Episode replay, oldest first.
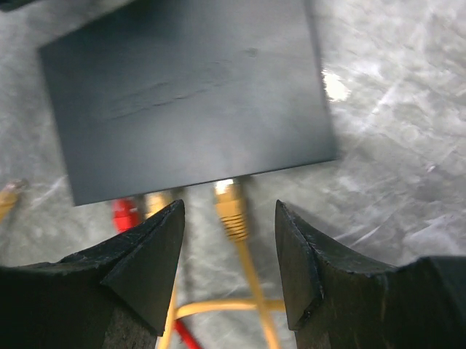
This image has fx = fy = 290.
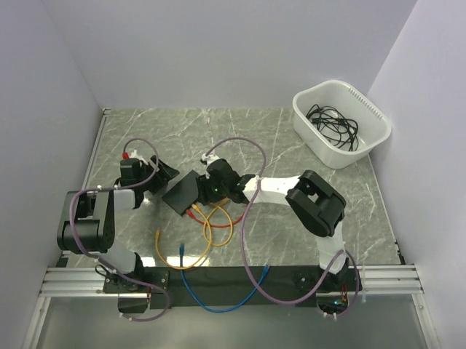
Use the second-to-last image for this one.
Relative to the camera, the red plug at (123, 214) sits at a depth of 176 mm.
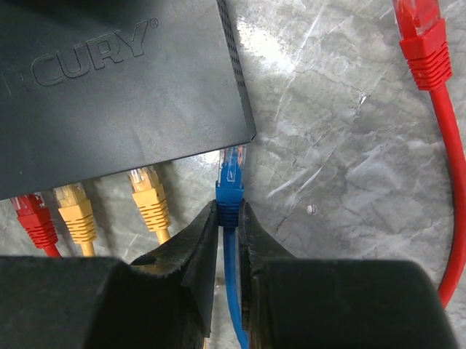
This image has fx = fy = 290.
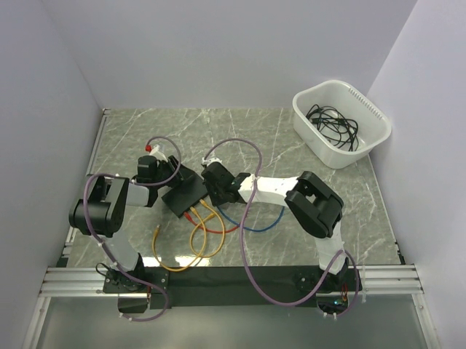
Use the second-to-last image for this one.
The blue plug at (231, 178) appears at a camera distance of 133 mm.
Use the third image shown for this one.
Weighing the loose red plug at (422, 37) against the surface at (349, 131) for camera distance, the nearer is the loose red plug at (422, 37).
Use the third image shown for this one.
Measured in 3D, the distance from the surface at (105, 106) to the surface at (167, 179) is 49 mm.
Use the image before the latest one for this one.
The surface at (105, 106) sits 123 mm from the camera.
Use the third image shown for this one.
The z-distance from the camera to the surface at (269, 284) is 33 mm.
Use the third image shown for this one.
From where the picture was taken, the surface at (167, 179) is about 155 mm away.
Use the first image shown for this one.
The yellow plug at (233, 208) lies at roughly 148 mm from the camera.
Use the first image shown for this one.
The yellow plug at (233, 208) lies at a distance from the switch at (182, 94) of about 63 mm.
